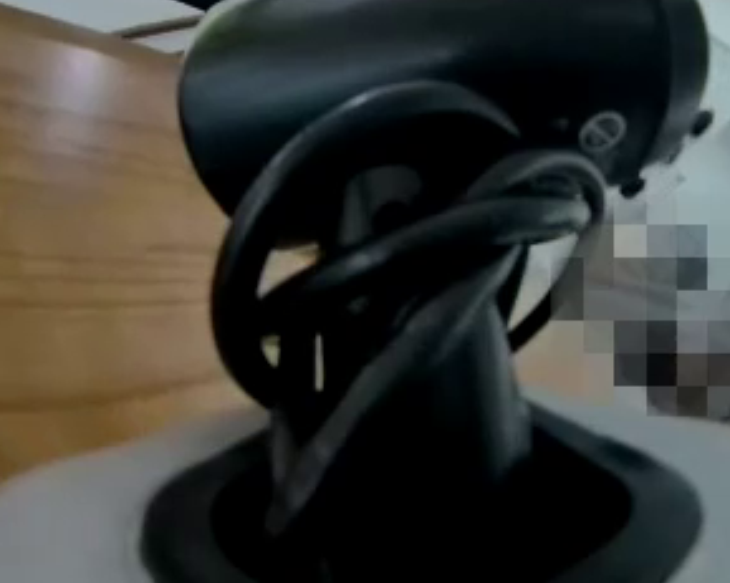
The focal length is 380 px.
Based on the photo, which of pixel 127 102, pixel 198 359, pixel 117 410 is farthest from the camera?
pixel 127 102

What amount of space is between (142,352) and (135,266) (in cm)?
6.3

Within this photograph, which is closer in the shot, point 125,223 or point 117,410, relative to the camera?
point 117,410

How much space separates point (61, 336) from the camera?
19.3 cm

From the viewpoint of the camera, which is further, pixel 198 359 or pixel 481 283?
pixel 198 359

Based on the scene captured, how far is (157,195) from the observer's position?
0.289 m

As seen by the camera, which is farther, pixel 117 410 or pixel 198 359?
pixel 198 359

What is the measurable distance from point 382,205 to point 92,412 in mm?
201

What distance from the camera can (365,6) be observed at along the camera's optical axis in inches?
3.00

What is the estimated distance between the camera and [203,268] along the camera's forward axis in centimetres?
28.1

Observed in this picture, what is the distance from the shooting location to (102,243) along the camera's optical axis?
23.8 centimetres

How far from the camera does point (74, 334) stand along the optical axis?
0.199m

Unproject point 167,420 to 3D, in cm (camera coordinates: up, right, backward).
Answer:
(-7.6, -11.1, -21.0)

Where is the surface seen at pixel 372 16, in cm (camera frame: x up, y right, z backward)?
(6.5, 0.1, -7.6)

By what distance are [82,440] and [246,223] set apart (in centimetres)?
18.4

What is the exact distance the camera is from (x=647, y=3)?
0.060m

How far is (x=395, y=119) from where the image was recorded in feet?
0.228

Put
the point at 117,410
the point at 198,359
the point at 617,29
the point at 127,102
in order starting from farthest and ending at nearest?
the point at 127,102 → the point at 198,359 → the point at 117,410 → the point at 617,29

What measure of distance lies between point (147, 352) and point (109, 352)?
0.073 feet

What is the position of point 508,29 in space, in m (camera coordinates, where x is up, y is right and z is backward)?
(0.059, 0.033, -0.070)

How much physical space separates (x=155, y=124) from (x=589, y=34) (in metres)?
0.380

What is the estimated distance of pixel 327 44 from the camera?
7.9 centimetres

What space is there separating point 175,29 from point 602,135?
2.111 meters
